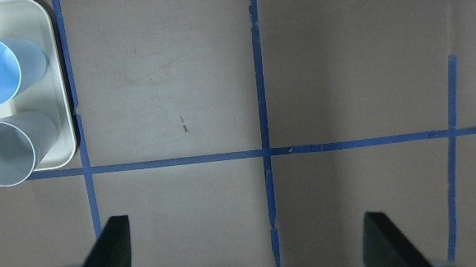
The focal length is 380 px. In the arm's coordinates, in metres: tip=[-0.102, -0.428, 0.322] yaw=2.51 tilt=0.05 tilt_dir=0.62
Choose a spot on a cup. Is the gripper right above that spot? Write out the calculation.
Cup: at (7, 147)
Spot straight below the gripper: (230, 89)
Offset right in the image ≈ -0.281 m
Offset up in the image ≈ -0.064 m
Image right, in the arm's axes = (cos(yaw), sin(yaw)) = (cos(2.51), sin(2.51)) = (-0.807, 0.590)
Image up, in the arm's axes = (-sin(yaw), cos(yaw)) = (-0.590, -0.807)
Move = offset right * image right + offset up * image up = -0.281 * (-0.807, 0.590) + (-0.064) * (-0.590, -0.807) = (0.265, -0.114) m
Goal = tip + move = (-0.102, -0.428) + (0.265, -0.114) = (0.163, -0.542) m
Length of the move = sqrt(0.265^2 + (-0.114)^2) = 0.288 m
Lined up (within 0.02 m)? 0.288 >= 0.02, so no
